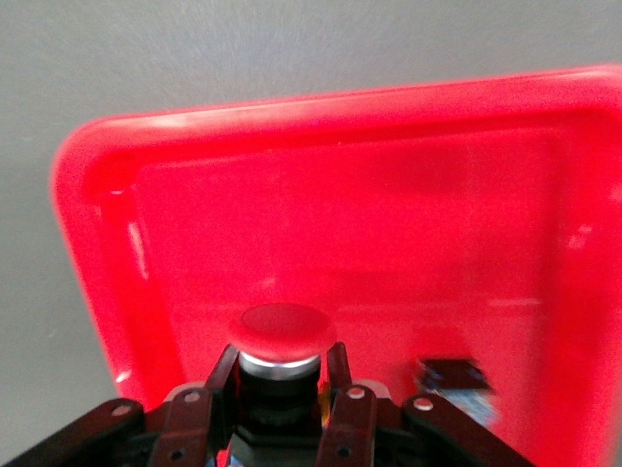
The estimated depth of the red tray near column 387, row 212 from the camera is 20 centimetres.
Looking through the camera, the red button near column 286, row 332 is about 14 centimetres away.
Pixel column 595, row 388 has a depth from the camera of 20 centimetres.
